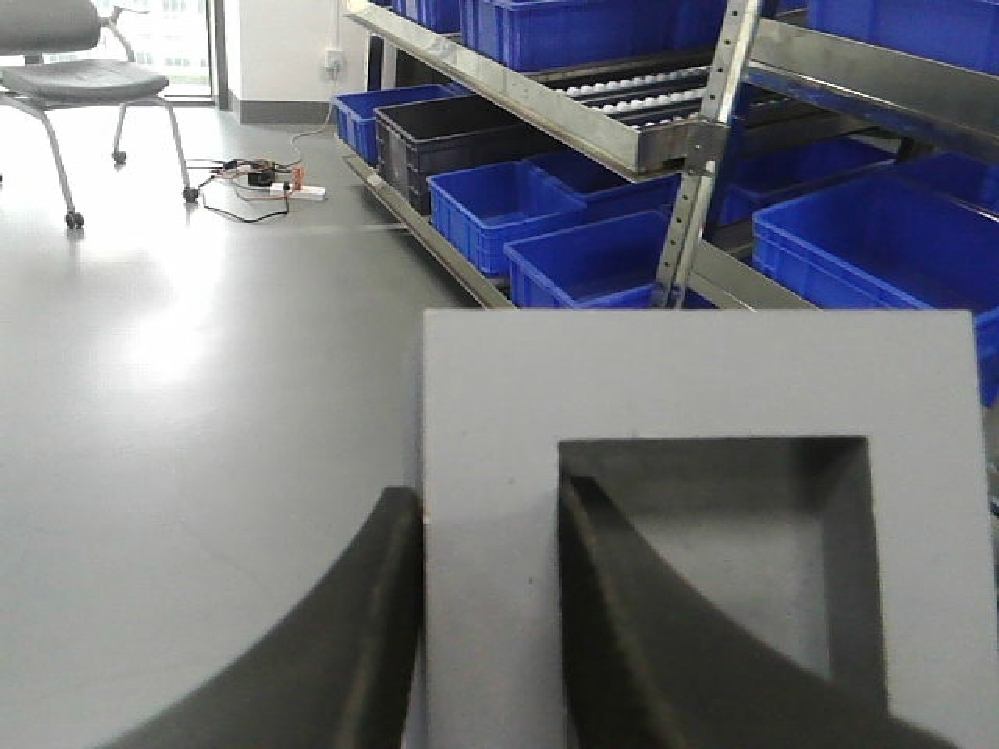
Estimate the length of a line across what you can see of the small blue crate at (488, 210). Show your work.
True size: about 36.0 cm
Endpoints: (448, 239), (543, 173)
Apparent size = sqrt((543 - 448)^2 + (239 - 173)^2) = 116 px
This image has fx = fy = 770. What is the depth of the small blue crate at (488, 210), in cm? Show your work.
Distance = focal length * true size / apparent size = 770 * 36.0 / 116 = 239.0 cm
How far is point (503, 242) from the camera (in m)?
2.030
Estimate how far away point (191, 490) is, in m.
1.587
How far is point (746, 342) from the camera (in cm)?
11.7
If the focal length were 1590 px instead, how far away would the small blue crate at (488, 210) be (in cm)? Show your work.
Distance = focal length * true size / apparent size = 1590 * 36.0 / 116 = 493.4 cm
